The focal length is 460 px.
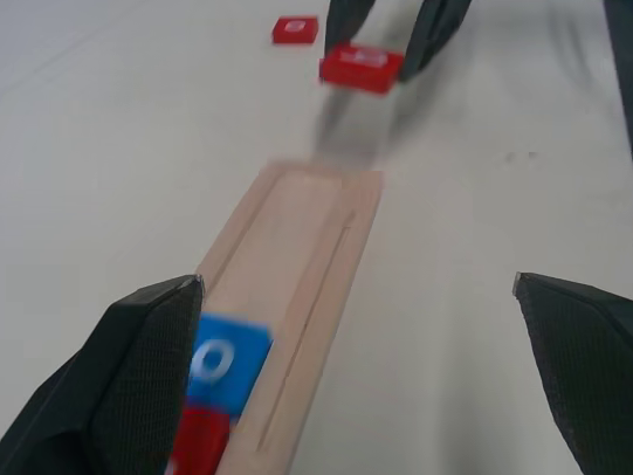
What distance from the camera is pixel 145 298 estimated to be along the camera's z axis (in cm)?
8.2

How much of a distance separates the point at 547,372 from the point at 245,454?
8.9cm

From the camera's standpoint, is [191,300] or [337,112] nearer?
[191,300]

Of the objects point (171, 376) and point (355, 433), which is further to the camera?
point (355, 433)

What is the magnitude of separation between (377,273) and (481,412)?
0.210ft

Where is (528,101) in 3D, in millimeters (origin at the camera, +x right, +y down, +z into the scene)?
(120, -78, 263)

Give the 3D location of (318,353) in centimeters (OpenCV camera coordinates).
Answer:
(0.1, 4.0, 16.0)

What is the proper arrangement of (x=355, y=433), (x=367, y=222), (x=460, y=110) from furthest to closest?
1. (x=460, y=110)
2. (x=367, y=222)
3. (x=355, y=433)

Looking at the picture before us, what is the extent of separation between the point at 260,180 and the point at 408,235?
8.0 cm

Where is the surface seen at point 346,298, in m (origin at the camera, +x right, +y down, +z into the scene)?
(0.011, 0.023, 0.176)

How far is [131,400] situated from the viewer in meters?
0.067

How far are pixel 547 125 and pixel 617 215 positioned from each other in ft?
0.231

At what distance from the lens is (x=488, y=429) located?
0.139 m

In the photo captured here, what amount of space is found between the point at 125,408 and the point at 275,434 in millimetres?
84

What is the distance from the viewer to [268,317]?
17.1cm

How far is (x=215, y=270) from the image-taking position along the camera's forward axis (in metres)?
0.189

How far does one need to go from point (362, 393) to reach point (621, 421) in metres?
0.090

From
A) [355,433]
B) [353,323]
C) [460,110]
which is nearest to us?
[355,433]

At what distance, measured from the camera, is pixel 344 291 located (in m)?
0.178

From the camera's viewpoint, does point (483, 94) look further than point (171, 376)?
Yes

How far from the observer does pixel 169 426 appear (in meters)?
0.082

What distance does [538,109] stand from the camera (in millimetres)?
257

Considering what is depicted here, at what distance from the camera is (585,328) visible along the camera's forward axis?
0.251 ft
